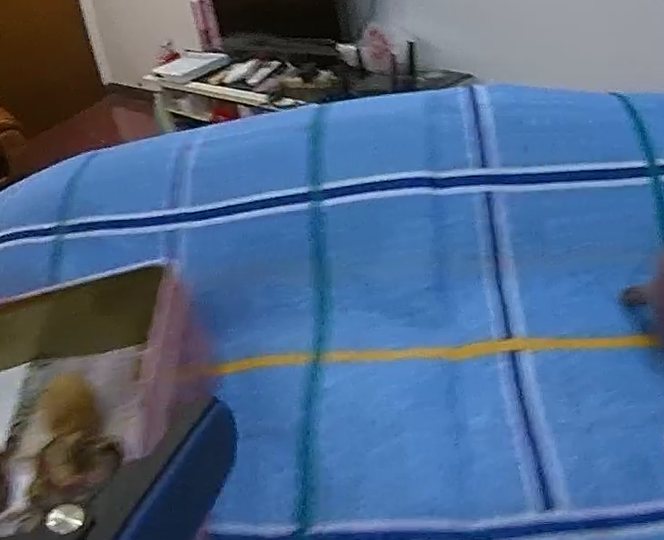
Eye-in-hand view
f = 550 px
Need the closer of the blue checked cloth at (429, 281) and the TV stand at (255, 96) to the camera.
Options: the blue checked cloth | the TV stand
the blue checked cloth
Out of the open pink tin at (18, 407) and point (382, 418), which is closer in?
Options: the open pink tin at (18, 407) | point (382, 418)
point (382, 418)
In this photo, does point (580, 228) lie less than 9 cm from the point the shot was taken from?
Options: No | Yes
No
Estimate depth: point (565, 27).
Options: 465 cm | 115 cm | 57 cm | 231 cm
115 cm
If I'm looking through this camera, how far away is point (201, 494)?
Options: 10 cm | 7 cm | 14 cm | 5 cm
10 cm
